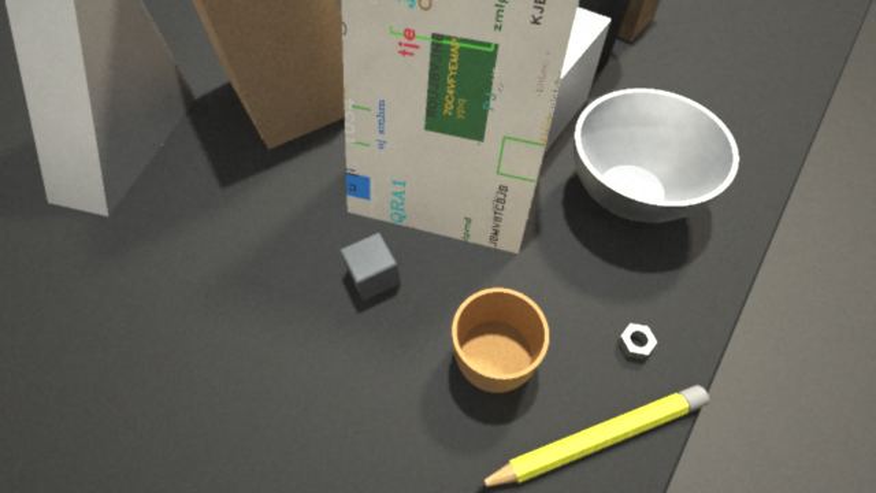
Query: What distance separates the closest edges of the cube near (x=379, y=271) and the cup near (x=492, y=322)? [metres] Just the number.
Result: 0.047
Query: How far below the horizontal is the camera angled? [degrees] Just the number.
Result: 58
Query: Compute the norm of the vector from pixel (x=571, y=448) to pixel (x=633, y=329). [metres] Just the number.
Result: 0.076
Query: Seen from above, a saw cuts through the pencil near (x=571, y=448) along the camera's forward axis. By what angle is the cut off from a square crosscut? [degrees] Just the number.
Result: 20
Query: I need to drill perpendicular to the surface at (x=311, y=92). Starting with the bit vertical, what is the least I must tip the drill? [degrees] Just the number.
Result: 90
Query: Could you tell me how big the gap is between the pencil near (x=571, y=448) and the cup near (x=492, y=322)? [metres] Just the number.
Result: 0.031
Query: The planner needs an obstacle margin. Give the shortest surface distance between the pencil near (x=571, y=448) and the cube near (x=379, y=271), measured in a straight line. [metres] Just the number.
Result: 0.117
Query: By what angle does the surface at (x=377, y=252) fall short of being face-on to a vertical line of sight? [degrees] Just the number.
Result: 0
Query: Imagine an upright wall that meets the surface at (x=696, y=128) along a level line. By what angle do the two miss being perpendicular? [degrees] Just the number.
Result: 77
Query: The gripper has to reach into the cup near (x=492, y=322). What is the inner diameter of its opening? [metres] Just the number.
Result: 0.044
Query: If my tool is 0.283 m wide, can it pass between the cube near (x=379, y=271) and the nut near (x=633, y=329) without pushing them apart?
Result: no
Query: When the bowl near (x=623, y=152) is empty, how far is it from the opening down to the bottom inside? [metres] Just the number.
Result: 0.044
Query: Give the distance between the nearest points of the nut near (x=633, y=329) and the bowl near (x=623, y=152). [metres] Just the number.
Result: 0.062
